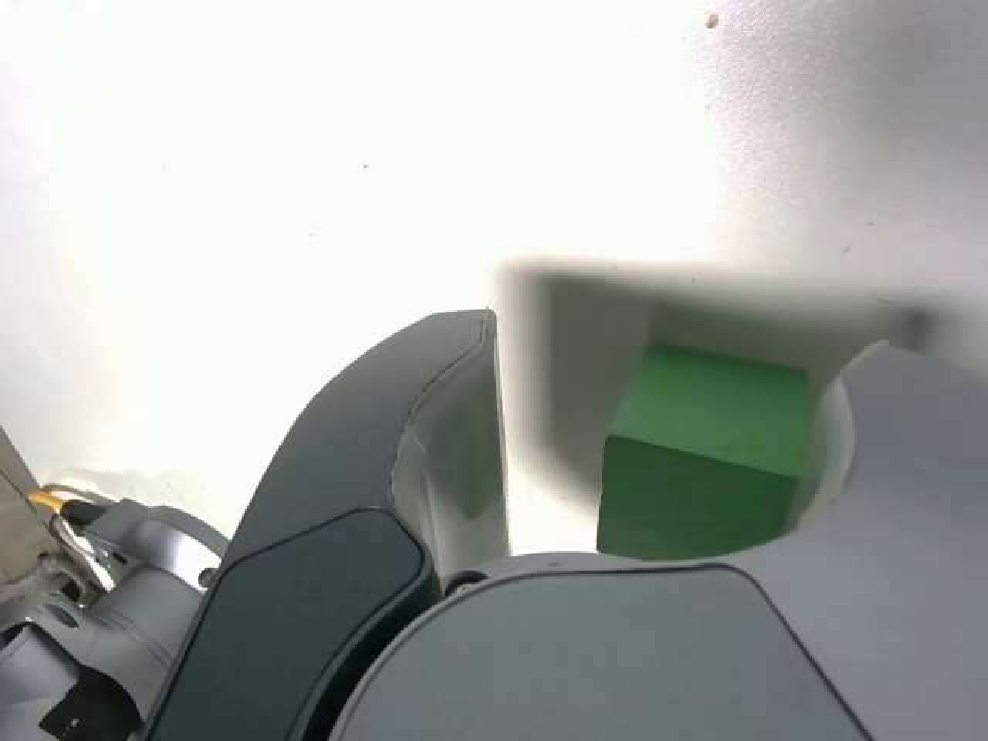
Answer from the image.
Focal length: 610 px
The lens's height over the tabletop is 13.9 cm.
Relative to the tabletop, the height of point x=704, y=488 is 4.1 cm.
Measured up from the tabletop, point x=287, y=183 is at 0.0 cm.
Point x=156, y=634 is 5.2 cm above the tabletop.
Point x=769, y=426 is 2.5 cm above the tabletop.
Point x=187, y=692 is 12.4 cm above the tabletop.
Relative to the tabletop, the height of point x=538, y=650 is 11.0 cm.
